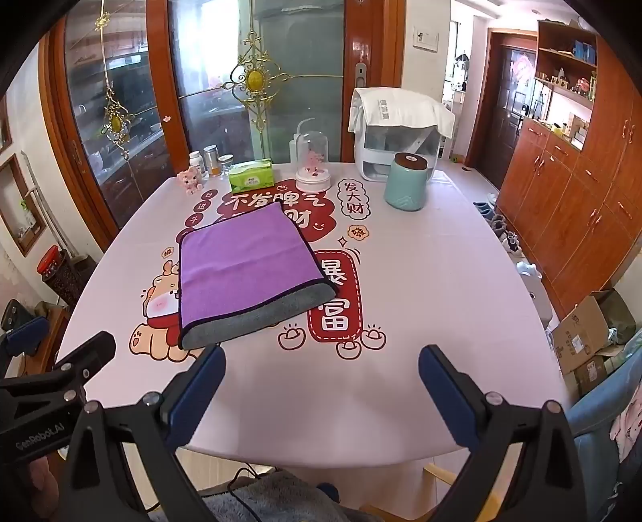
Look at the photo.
How far back from the lens is point x=374, y=315? I need it in centimeters.
41.7 centimetres
Work out which of point x=410, y=202 and point x=264, y=370 is closer to the camera.
Point x=264, y=370
What distance separates point x=159, y=218 from the camera? I need it in centimeters.
62.9 centimetres
Find the distance between point x=185, y=316 and the camera. I need it in centimeters.
40.4 centimetres
What's the depth of point x=291, y=371 in this frame? I need it in centimeters.
35.1 centimetres
what is distance of point x=382, y=415 to the camera
I need it in centimeters.
30.4 centimetres
